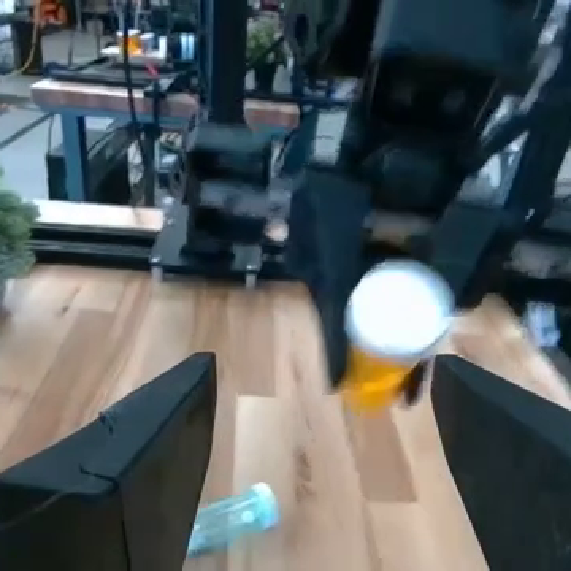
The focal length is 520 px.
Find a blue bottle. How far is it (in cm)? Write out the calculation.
Location: (240, 516)
Edges: (220, 501), (236, 538)
Span in the image = √((236 - 220)² + (538 - 501)²) = 40 px
True span ≈ 2.4 cm
Distance = focal length × true span / span in the image = 520 × 2.4 / 40 = 31.2 cm
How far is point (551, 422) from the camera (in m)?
0.074
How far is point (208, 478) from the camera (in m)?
0.363
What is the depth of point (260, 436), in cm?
40.2
